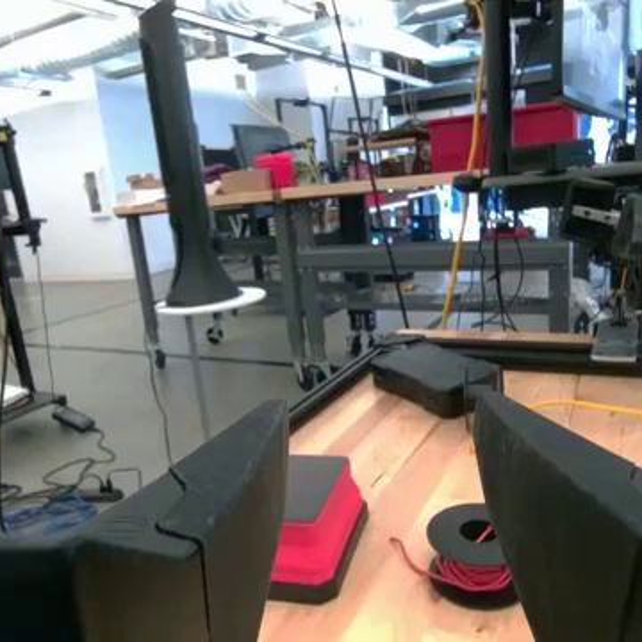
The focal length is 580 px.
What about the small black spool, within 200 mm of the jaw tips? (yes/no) no
